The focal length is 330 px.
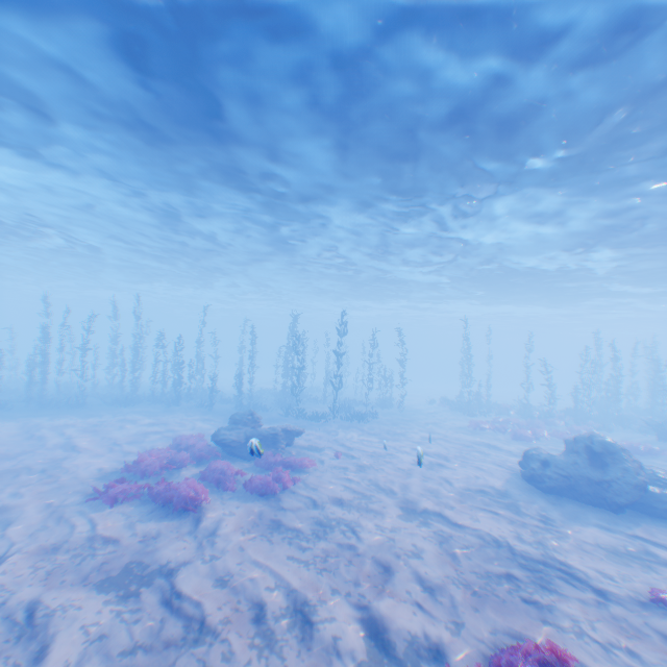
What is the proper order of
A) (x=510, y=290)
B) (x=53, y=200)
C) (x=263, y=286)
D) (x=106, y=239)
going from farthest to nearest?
1. (x=263, y=286)
2. (x=510, y=290)
3. (x=106, y=239)
4. (x=53, y=200)

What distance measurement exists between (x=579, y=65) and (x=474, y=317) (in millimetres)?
56328

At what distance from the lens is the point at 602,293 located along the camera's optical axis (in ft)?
117

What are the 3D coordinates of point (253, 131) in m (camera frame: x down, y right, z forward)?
(-7.35, -2.90, 12.15)

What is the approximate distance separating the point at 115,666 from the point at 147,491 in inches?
259

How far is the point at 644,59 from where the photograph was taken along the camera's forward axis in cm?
849

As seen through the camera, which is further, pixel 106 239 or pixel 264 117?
pixel 106 239

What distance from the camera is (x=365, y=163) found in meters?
13.8

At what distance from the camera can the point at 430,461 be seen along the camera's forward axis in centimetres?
1573

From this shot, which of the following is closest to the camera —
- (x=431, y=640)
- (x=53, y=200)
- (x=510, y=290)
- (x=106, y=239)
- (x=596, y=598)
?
(x=431, y=640)

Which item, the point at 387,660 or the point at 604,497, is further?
the point at 604,497

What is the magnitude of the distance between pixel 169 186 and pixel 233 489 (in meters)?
14.6

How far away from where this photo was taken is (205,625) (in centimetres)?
580

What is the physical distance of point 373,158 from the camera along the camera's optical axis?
44.0 feet

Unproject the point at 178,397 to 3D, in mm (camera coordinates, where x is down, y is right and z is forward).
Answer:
(4877, -11776, 25375)

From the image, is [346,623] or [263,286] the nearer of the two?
[346,623]

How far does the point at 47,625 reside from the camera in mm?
5629

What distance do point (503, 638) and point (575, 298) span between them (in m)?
43.0

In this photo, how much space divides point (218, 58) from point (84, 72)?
426cm

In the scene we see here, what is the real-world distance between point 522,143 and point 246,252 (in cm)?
2103

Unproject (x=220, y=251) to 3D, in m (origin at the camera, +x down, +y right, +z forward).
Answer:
(-6.81, -9.41, 27.77)

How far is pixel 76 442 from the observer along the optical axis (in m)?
15.7

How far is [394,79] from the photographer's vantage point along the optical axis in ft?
31.2
